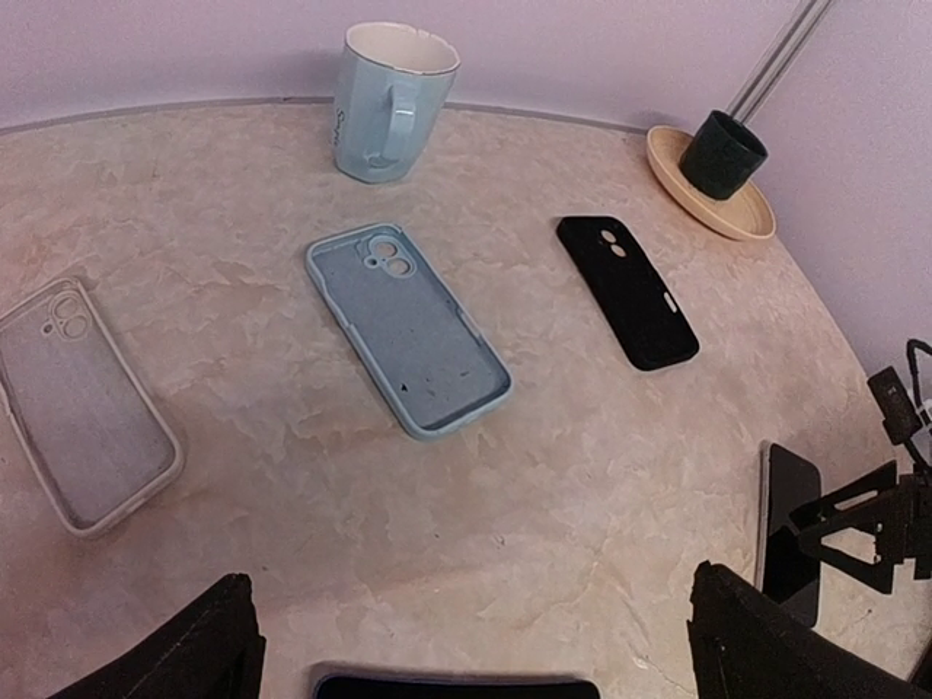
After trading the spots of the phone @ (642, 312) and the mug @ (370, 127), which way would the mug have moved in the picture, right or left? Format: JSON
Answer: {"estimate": "right"}
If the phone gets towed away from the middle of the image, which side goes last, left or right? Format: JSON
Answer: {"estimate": "left"}
